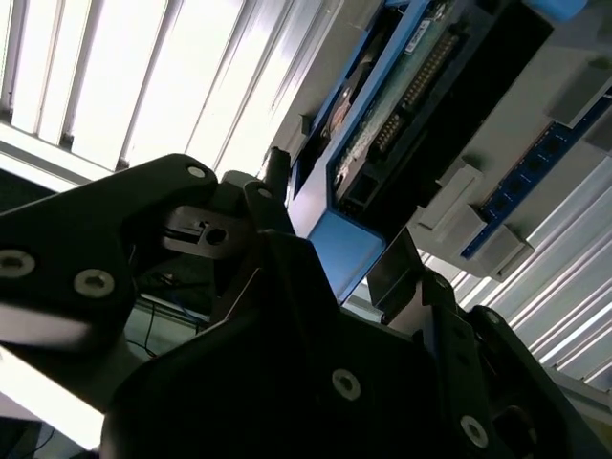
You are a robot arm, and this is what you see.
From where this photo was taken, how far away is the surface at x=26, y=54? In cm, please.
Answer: 23.3 cm
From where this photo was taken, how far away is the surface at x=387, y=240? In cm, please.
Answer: 11.9 cm
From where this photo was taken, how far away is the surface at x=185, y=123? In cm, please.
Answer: 25.5 cm
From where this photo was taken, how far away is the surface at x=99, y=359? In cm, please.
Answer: 6.6 cm
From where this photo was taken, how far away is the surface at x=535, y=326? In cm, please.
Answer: 34.7 cm
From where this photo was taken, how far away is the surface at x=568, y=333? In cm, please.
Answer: 35.1 cm
